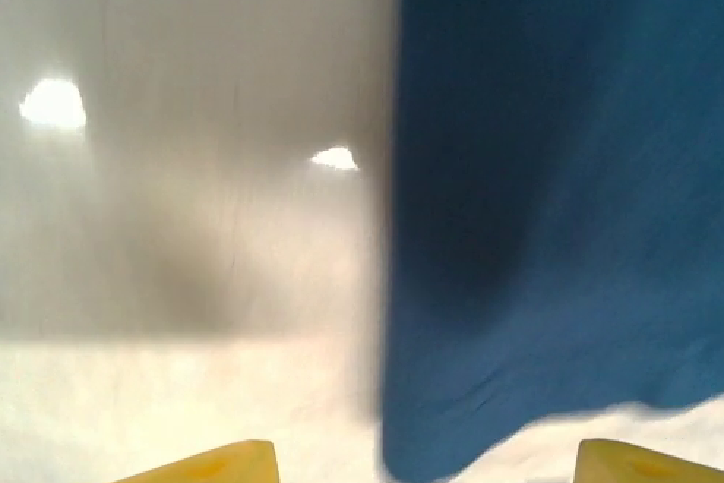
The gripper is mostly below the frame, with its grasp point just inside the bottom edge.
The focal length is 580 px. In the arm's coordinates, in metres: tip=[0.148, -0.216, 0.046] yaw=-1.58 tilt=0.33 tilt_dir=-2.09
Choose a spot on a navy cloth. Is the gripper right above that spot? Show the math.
Navy cloth: at (645, 195)
Going straight down, the gripper lands at: (380, 339)
Error right in the image ≈ 0.055 m
Error up in the image ≈ 0.026 m
Image right, in the arm's axes = (cos(yaw), sin(yaw)) = (cos(-1.58), sin(-1.58)) = (-0.009, -1.000)
Image up, in the arm's axes = (-sin(yaw), cos(yaw)) = (1.000, -0.009)
Move = error right * image right + error up * image up = 0.055 * (-0.009, -1.000) + 0.026 * (1.000, -0.009) = (0.026, -0.055) m
Target = tip + move = (0.148, -0.216) + (0.026, -0.055) = (0.174, -0.271) m
Length of the move = sqrt(0.026^2 + (-0.055)^2) = 0.061 m
Lined up (within 0.02 m)? 0.061 >= 0.02, so no
